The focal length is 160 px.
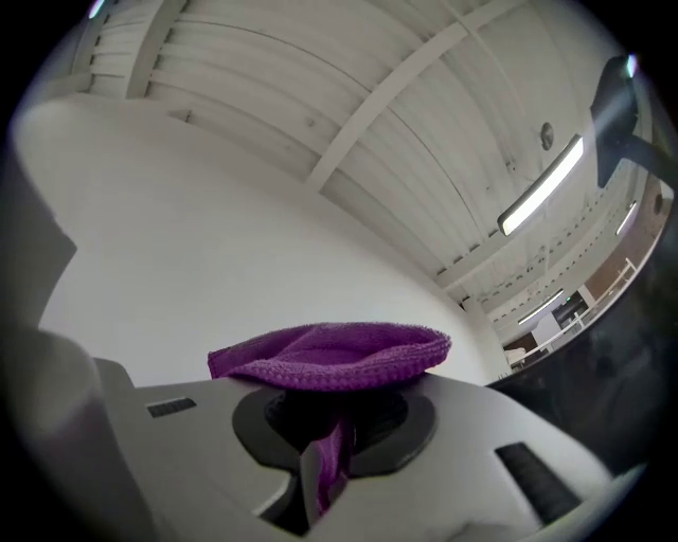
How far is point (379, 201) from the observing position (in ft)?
4.137

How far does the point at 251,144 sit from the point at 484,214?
2.174 meters

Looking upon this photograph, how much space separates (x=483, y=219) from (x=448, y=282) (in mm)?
839

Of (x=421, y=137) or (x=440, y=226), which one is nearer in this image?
(x=421, y=137)

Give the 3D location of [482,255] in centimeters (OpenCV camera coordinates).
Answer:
(167.1, -17.8, 150.8)

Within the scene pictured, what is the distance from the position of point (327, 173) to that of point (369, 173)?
0.325 metres

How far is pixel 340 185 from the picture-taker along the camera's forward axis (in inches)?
46.11

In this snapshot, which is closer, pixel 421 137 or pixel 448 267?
pixel 421 137

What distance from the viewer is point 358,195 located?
1.225 metres

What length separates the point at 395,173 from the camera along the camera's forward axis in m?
1.089

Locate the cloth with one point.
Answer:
(334,355)

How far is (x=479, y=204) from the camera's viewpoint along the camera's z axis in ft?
3.918

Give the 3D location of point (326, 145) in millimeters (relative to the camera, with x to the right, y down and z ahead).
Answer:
(-94, -888, 959)

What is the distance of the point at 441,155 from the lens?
0.951m

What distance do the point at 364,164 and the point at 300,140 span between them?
19.66 inches

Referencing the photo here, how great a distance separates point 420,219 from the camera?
136.2cm

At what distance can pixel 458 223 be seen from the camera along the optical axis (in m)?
1.368

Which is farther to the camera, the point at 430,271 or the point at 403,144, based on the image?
the point at 430,271
